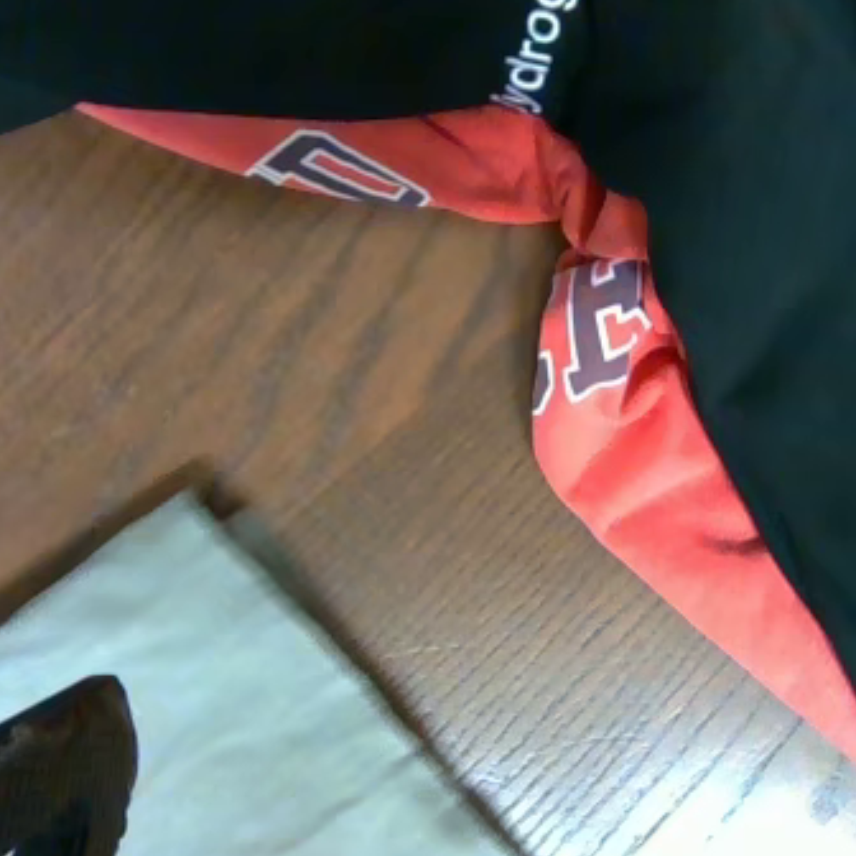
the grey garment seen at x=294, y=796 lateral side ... left
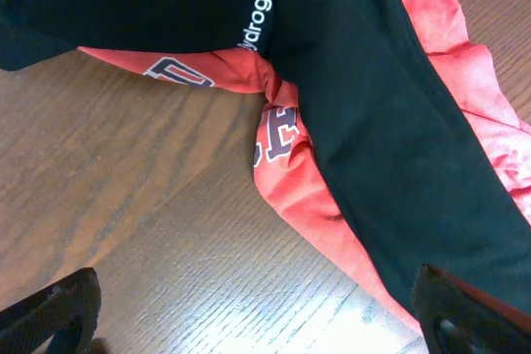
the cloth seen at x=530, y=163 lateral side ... right
